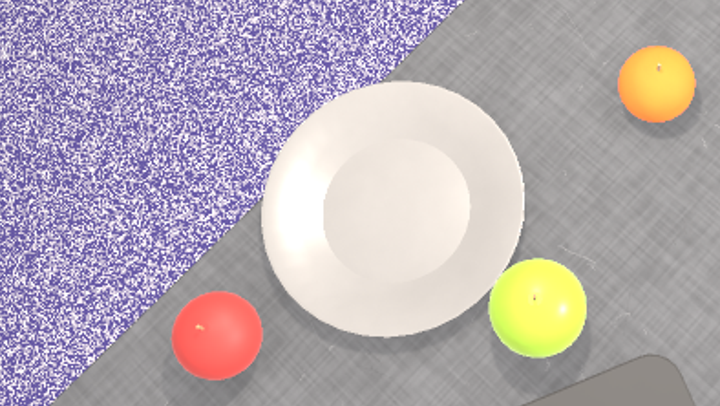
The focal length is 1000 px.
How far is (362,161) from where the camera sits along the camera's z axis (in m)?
0.90

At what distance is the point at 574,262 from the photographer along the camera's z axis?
2.738ft

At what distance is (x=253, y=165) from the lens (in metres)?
1.66

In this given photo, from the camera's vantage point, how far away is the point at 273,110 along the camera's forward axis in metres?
1.68

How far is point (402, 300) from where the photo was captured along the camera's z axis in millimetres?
849

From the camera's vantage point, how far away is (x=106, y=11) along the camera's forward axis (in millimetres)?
1807

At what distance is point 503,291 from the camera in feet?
2.55

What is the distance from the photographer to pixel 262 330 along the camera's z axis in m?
0.86

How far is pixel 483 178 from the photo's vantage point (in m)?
0.86
